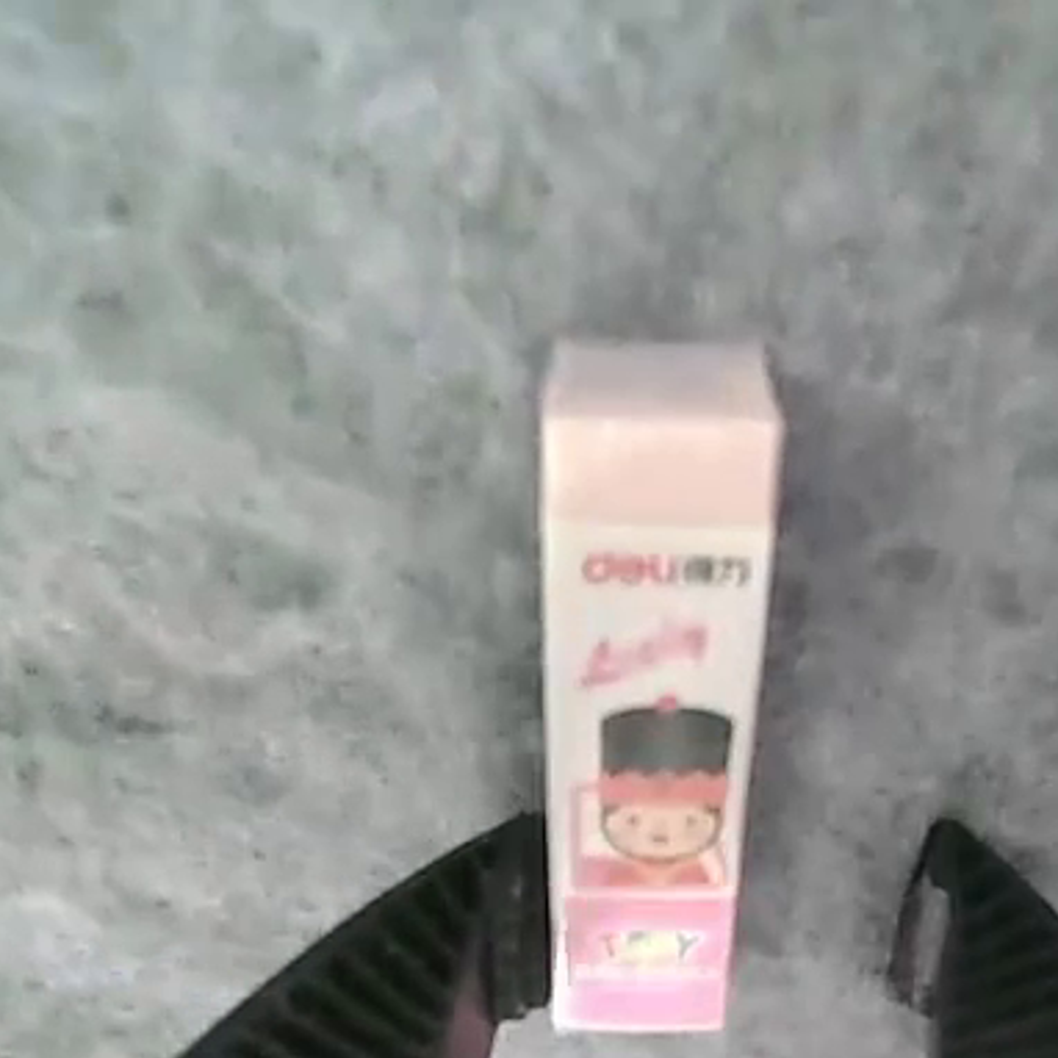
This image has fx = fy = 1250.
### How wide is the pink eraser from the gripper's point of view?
1.5 centimetres.

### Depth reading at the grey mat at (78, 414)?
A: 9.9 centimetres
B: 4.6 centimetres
A

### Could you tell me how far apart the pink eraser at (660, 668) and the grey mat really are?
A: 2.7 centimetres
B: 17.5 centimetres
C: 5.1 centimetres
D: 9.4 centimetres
C

